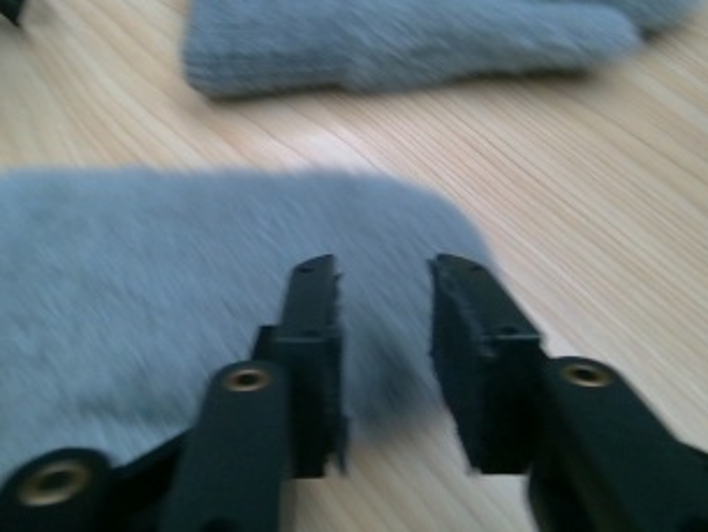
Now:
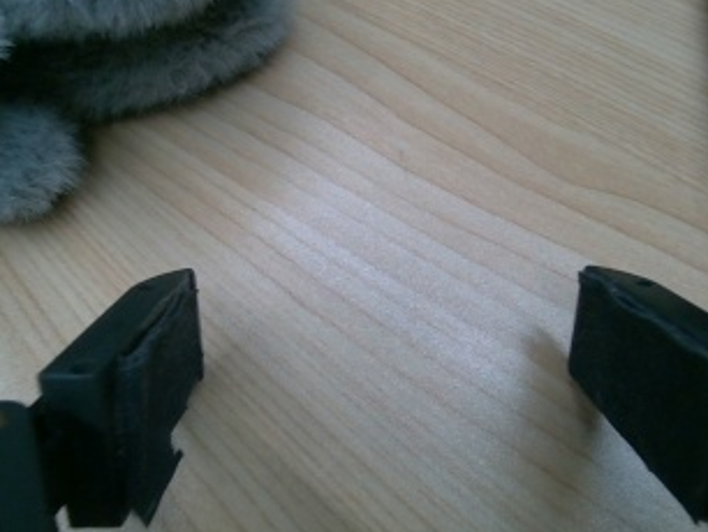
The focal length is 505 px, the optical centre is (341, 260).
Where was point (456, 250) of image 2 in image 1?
out of view
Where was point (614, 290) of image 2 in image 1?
on the gripper
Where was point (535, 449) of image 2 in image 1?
out of view
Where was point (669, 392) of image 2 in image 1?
on the gripper
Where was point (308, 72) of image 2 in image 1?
hidden
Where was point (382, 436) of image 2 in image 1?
out of view
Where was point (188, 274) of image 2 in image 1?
on the gripper
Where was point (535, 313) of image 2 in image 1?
out of view
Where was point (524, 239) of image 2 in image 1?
out of view
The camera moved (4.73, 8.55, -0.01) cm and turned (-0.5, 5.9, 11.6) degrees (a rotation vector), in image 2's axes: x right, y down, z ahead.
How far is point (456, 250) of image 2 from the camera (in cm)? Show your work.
In image 1: out of view, so can't triangulate
Depth ≈ 11.7 cm
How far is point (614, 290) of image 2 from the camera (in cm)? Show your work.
In image 1: it moves with the camera, so can't triangulate
Depth ≈ 7.7 cm
